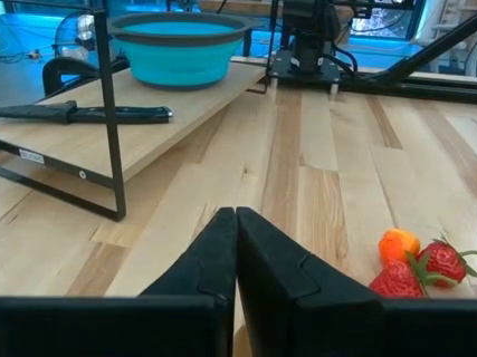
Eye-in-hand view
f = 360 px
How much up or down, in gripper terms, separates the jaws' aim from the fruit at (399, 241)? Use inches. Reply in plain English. About 4 in down.
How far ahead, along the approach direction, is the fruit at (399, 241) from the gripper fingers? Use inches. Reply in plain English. It's 6 in.
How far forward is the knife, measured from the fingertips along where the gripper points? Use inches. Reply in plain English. Still 11 in.
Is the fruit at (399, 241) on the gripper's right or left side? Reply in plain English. It's right for the fruit at (399, 241).
